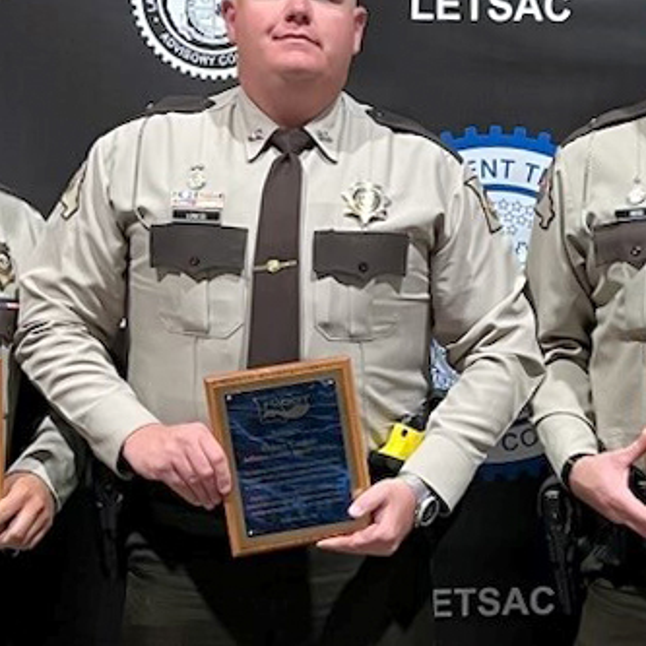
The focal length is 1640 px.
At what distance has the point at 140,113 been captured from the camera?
327 cm

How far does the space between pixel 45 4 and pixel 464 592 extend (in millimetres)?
1422

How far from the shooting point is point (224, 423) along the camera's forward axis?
256 cm

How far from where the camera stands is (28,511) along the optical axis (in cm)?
272

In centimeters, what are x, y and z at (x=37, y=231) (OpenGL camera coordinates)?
(-50, 16, -297)

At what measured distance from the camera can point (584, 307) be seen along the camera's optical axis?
285cm

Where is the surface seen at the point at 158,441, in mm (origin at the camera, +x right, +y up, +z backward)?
(-257, -187, -2610)

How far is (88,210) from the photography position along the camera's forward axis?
282 centimetres

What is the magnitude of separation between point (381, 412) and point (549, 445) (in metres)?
0.29

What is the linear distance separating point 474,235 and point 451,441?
0.37 m

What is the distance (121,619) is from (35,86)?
3.43ft

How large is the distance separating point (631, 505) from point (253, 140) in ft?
2.90

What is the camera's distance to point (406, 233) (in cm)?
277

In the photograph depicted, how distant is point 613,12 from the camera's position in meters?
3.24

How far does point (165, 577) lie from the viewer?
9.00 ft

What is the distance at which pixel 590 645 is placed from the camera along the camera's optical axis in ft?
8.95

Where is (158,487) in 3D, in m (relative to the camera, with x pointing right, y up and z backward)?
(-0.27, -0.27, -2.74)
